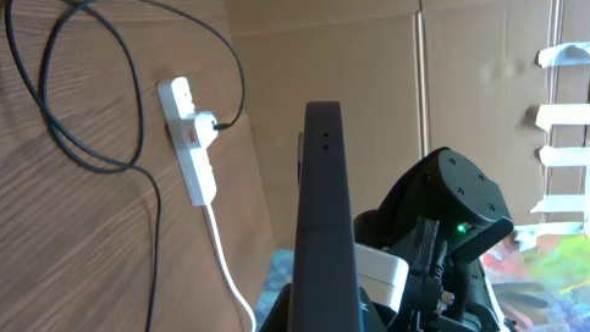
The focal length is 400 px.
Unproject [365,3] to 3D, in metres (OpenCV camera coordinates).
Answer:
(0.159, -0.365, 0.871)

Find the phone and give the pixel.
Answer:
(327, 234)

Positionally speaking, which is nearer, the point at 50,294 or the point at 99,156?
the point at 50,294

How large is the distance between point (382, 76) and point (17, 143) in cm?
74.4

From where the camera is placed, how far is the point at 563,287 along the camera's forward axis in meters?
1.06

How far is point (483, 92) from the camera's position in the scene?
35.33 inches

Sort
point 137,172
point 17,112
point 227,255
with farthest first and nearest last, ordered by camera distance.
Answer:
point 227,255 → point 137,172 → point 17,112

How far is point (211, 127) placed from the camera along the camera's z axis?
0.63 meters

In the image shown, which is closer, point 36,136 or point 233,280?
point 36,136

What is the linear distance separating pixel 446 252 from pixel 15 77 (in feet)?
1.26

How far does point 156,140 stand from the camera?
1.901 ft

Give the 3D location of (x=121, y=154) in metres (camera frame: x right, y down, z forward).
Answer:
(-0.209, -0.014, 0.499)

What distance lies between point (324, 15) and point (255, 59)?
0.632 feet

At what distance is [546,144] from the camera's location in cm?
92.0

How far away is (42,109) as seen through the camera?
386mm

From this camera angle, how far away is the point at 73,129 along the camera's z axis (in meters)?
0.42

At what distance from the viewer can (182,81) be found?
2.034ft

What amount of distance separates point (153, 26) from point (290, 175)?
0.55 meters
